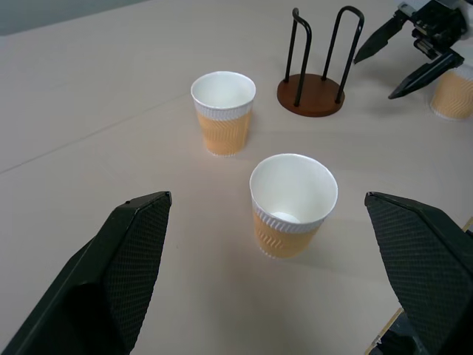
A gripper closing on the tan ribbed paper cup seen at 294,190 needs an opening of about 7 cm.
